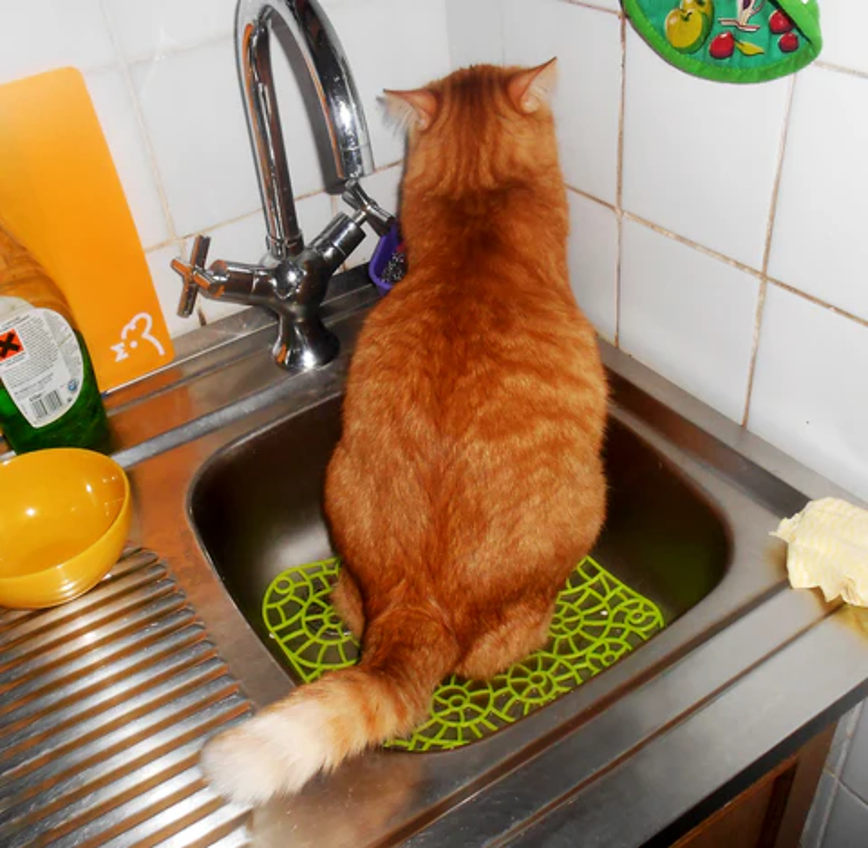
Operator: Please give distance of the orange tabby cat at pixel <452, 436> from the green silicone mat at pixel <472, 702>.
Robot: About 18.5 cm, straight-line.
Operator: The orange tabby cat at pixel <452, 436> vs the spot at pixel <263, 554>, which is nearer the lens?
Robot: That would be the orange tabby cat at pixel <452, 436>.
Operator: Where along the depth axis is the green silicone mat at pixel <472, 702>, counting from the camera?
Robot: It's about 91.1 cm away.
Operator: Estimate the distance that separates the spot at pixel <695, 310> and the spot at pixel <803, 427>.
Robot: That's roughly 11.2 cm.
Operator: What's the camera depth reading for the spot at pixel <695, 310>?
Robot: The spot at pixel <695, 310> sits about 93.9 cm away.
